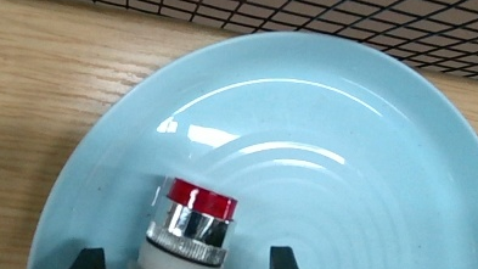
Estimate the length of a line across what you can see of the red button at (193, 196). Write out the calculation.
True span: about 2.3 cm
Edge pixels: (170, 188), (234, 211)
Apparent span = sqrt((234 - 170)^2 + (211 - 188)^2) = 68 px
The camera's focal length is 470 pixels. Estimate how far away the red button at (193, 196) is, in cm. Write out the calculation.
Depth = focal length * true span / apparent span = 470 * 2.3 / 68 = 15.9 cm
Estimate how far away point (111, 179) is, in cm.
16.8
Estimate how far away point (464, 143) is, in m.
0.195
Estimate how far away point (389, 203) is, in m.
0.200
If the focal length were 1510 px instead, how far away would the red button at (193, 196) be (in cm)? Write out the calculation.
Depth = focal length * true span / apparent span = 1510 * 2.3 / 68 = 51.1 cm
